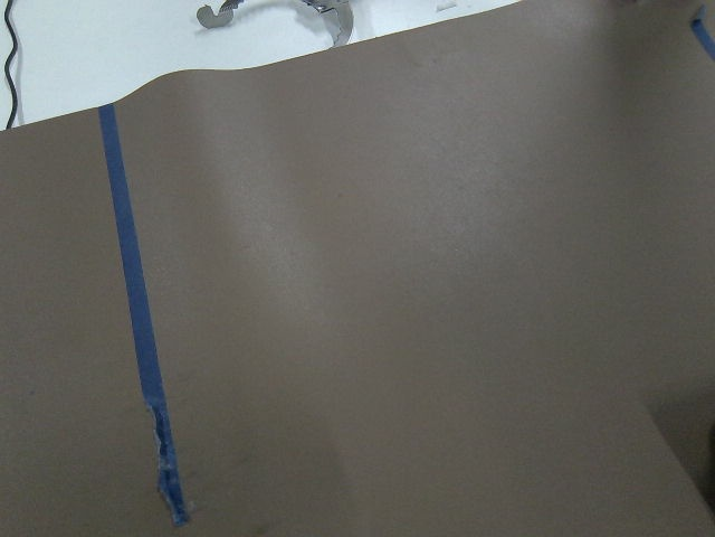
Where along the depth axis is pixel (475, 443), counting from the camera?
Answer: About 0.243 meters.
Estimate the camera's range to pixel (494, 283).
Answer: About 0.279 meters.
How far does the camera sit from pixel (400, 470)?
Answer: About 0.238 meters.
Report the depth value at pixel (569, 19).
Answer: About 0.369 meters.
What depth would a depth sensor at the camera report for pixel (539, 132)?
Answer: About 0.325 meters.
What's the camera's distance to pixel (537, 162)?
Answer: About 0.314 meters.
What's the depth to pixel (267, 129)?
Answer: About 0.327 meters.
